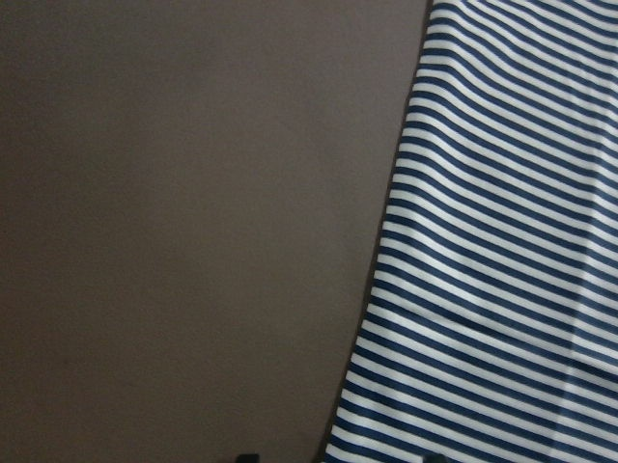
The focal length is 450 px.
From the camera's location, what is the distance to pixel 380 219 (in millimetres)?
169

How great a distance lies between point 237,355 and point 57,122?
0.10 m

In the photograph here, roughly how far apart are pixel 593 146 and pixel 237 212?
0.14 m

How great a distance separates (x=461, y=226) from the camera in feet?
0.56

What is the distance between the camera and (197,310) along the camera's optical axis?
0.511 ft

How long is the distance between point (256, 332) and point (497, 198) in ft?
0.34

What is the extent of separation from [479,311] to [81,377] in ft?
0.47

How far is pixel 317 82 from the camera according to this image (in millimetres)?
171

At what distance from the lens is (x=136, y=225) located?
0.16 meters

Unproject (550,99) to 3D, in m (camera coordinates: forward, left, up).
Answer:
(0.182, -0.098, 0.055)

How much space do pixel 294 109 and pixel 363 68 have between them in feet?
0.11

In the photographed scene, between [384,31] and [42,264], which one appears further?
[384,31]

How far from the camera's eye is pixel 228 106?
165mm

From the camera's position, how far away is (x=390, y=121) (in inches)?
6.82

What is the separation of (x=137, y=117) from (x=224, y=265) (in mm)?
62

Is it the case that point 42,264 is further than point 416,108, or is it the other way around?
point 416,108

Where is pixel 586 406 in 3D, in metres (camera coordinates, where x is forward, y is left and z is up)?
(0.169, -0.105, -0.065)

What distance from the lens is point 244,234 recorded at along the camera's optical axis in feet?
0.53

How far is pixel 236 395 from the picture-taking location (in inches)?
6.07

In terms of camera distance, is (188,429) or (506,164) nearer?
(188,429)

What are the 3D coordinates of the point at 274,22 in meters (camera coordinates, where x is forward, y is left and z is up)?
(0.171, 0.013, 0.081)
